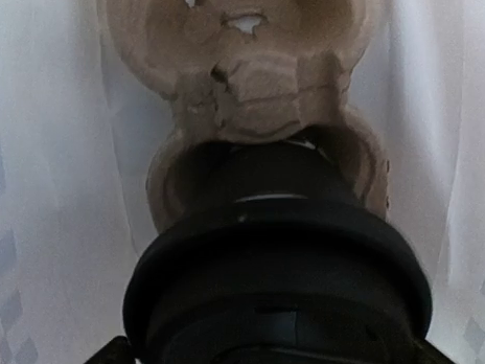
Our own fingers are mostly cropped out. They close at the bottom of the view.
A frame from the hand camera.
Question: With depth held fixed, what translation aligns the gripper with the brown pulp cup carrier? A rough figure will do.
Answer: Left 0 inches, up 3 inches

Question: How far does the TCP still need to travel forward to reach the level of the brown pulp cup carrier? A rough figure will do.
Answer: 5 inches

